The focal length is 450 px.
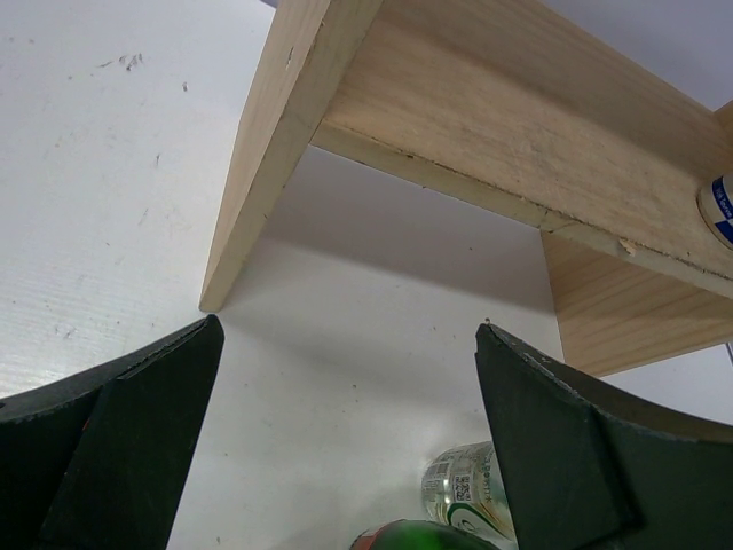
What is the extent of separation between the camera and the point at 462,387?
0.413 meters

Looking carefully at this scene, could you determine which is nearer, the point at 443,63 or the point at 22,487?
the point at 22,487

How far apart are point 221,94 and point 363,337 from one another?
267 mm

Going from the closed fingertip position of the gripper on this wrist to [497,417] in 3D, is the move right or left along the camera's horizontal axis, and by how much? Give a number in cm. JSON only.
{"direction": "right", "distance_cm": 4.3}

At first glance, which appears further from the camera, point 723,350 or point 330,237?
point 723,350

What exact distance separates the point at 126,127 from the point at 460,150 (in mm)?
301

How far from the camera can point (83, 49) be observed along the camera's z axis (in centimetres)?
38.0

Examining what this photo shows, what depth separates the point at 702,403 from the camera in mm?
575

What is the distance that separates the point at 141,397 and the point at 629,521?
94mm

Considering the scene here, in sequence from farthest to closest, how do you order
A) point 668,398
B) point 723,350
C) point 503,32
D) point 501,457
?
point 723,350 → point 668,398 → point 503,32 → point 501,457

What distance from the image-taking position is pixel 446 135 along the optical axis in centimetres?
20.2

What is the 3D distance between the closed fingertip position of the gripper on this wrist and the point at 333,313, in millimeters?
236

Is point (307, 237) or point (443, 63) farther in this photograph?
point (307, 237)

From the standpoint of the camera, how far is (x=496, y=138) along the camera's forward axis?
21.9 cm

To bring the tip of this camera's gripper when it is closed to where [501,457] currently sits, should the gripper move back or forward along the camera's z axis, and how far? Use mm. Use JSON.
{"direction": "back", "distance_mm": 27}

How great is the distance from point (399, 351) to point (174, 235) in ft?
0.689

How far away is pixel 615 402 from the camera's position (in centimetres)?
8.3

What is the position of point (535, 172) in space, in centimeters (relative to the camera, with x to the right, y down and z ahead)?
(8.5, -5.2, 22.2)

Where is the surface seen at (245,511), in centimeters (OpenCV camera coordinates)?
(-7.9, 15.4, 29.3)

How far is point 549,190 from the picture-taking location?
22.1 cm

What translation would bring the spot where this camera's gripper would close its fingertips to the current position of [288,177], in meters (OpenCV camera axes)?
(-0.028, -0.062, 0.050)

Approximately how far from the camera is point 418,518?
0.344 meters

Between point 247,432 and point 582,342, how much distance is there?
0.355 m

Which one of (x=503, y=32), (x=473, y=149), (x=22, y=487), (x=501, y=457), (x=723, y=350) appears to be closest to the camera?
(x=22, y=487)

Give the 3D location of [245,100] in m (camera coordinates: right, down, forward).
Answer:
(-0.117, -0.174, 0.437)

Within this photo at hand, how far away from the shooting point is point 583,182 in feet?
0.788

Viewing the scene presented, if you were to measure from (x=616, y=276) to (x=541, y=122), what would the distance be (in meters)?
0.273
